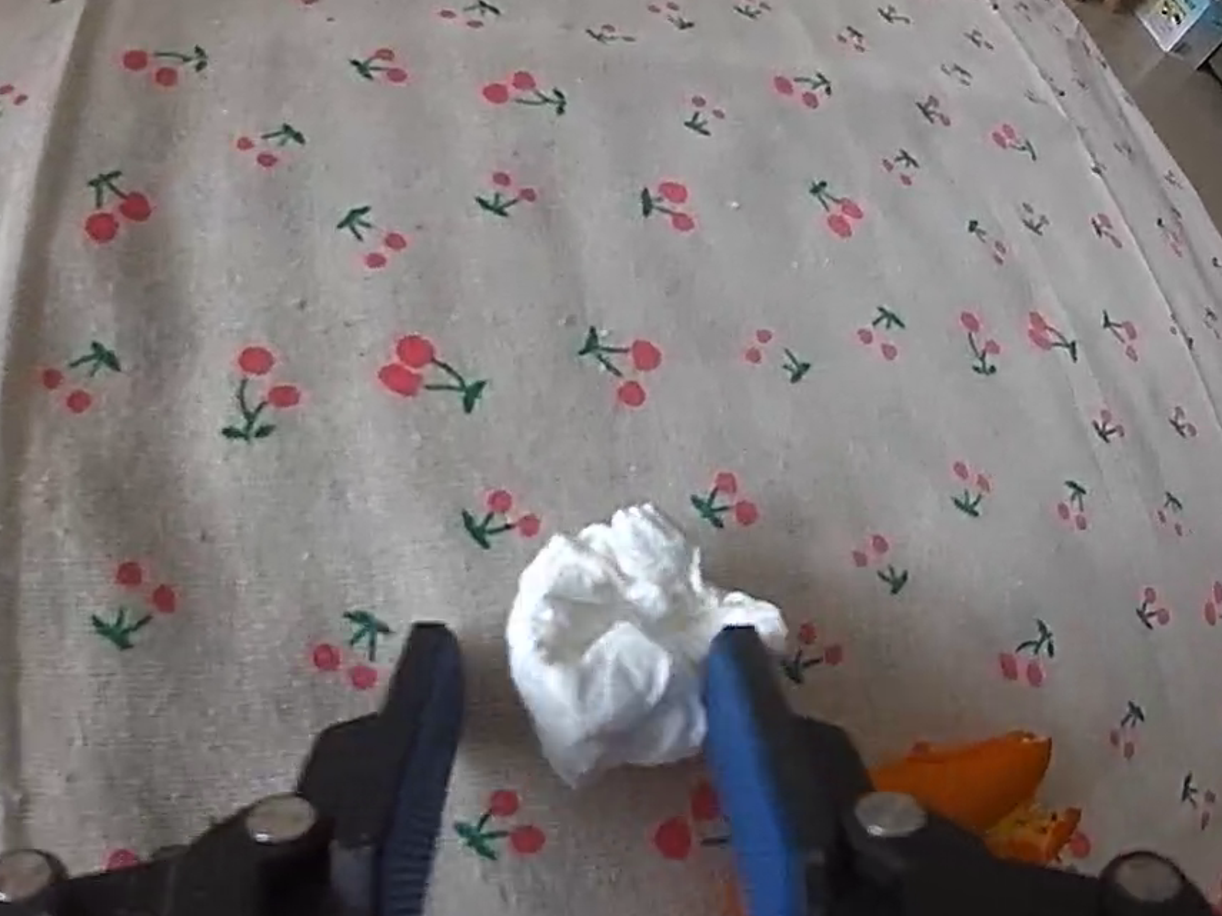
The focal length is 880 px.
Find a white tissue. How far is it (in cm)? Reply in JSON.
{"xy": [613, 620], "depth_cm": 11.5}
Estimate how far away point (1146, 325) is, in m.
0.22
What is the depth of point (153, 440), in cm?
12.3
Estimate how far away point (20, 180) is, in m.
0.13
